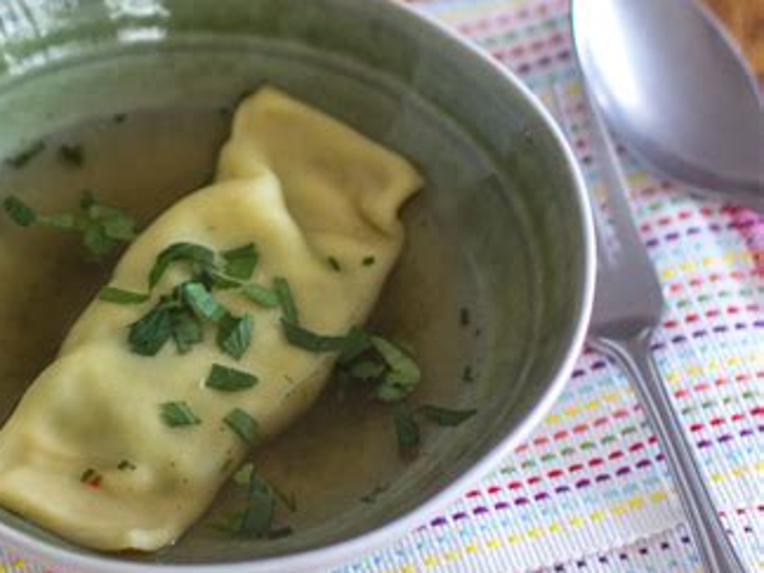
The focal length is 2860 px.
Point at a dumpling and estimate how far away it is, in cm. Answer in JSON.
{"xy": [126, 390], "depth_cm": 56.0}
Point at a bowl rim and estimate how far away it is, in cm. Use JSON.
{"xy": [114, 562], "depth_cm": 52.2}
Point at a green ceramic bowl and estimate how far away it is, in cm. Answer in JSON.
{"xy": [203, 62], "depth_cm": 62.3}
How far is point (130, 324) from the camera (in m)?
0.572
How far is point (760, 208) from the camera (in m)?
0.638
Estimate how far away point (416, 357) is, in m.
0.576
